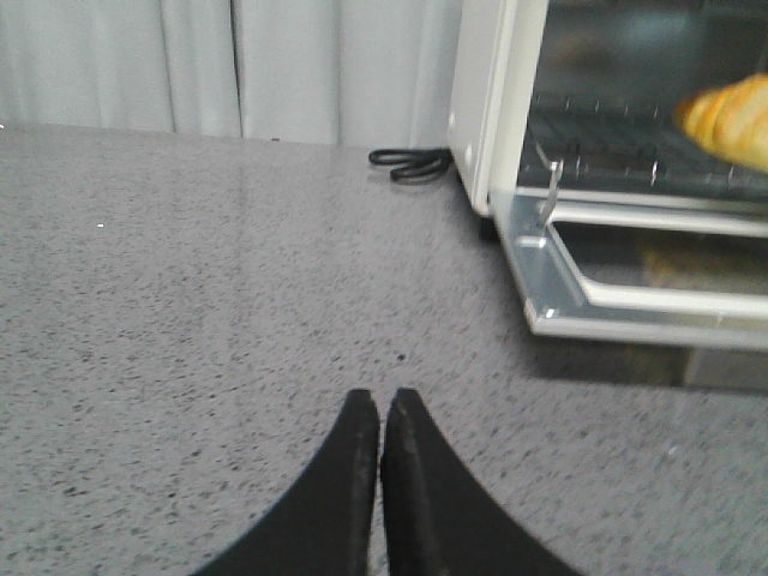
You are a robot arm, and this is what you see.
Where does the whole bread sit, left or right, with respect to the gripper? Answer: Right
What's the depth of the whole bread in this frame? Measure in mm. Answer: 365 millimetres
how much distance between gripper fingers and the oven
Measure in mm. Answer: 358 millimetres
